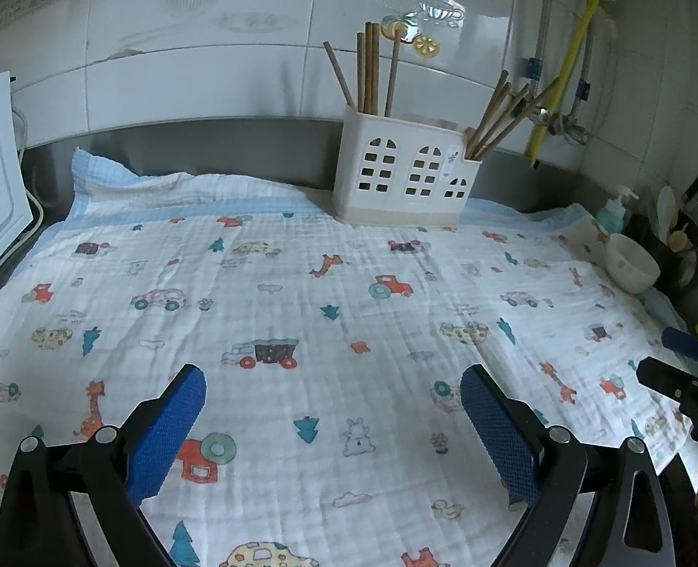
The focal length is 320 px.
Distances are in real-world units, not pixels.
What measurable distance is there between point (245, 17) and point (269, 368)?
0.423 metres

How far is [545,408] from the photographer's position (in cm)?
21.4

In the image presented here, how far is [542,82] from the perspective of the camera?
432 millimetres

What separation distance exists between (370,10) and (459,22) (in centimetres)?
14.8

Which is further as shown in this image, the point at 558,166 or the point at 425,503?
the point at 558,166

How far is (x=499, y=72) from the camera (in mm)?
412

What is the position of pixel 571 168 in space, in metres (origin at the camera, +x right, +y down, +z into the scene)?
(0.523, -0.263, 0.571)

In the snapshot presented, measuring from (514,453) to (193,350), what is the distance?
216 millimetres

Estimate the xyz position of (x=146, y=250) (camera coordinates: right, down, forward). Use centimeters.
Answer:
(-21.9, -3.5, 29.4)

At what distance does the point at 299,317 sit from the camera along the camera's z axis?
0.850 ft

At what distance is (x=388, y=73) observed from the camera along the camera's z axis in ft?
1.277

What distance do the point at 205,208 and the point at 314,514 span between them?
36.7 centimetres

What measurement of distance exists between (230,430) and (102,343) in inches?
5.14

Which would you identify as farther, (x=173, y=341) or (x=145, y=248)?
(x=145, y=248)

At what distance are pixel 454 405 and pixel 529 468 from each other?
0.163 meters

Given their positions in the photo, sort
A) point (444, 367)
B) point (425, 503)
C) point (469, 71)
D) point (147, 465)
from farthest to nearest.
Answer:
point (469, 71)
point (444, 367)
point (425, 503)
point (147, 465)

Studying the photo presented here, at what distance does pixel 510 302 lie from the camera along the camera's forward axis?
0.322m

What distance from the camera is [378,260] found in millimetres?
344

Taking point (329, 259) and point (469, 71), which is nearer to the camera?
point (329, 259)

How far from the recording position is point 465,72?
0.407 m

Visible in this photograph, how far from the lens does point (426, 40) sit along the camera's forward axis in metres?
0.363

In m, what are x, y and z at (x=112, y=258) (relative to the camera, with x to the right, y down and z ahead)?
(-0.254, -0.026, 0.273)

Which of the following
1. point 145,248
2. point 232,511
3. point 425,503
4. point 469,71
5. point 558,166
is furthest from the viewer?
point 558,166
